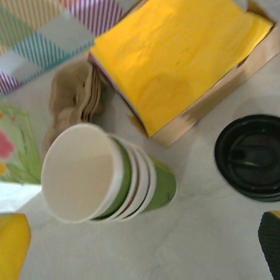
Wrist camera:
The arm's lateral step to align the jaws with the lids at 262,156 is 0.131 m right.
